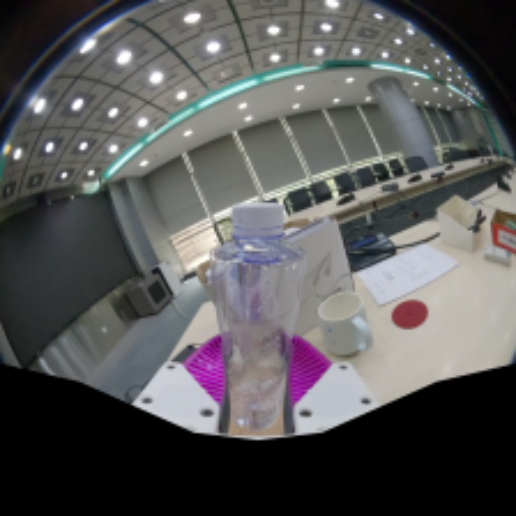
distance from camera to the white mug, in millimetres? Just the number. 370
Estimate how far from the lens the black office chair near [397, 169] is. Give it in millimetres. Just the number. 4514
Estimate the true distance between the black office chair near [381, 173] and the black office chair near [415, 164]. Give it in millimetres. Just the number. 2380
